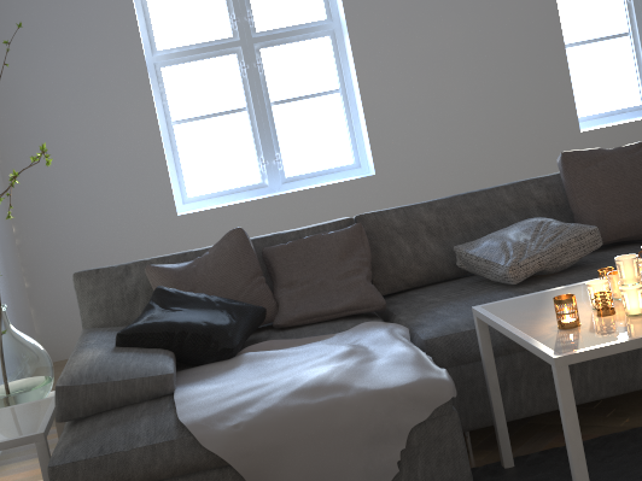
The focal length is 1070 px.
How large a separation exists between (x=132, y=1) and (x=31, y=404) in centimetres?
322

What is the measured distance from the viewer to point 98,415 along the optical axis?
3.10 m

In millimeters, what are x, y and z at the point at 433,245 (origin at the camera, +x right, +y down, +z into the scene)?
(433, 17, 4114)

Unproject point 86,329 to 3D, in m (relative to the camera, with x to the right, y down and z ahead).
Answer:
(-0.84, 0.32, 3.88)

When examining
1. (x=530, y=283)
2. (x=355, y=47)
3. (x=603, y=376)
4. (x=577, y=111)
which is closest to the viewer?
(x=603, y=376)

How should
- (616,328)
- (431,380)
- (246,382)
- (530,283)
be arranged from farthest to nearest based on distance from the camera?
1. (530,283)
2. (246,382)
3. (431,380)
4. (616,328)

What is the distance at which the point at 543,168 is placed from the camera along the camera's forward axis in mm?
6555

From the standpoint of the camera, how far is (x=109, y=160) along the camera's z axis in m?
6.20

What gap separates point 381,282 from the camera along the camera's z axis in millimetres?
4107

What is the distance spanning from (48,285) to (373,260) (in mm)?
2764

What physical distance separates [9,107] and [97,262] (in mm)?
1020

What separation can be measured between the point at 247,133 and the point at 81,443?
3.84 m

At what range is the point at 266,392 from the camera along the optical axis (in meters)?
2.98

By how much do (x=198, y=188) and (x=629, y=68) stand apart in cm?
286

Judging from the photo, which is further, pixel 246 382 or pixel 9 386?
pixel 9 386

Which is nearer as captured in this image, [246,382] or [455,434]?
[455,434]

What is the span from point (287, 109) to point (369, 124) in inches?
21.3

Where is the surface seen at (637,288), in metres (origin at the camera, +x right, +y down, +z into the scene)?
(0.81, 0.12, 2.75)

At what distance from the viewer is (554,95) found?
21.4 ft

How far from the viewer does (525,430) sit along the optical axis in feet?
11.7

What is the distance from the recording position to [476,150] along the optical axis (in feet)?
21.3

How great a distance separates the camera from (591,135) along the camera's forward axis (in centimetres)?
657
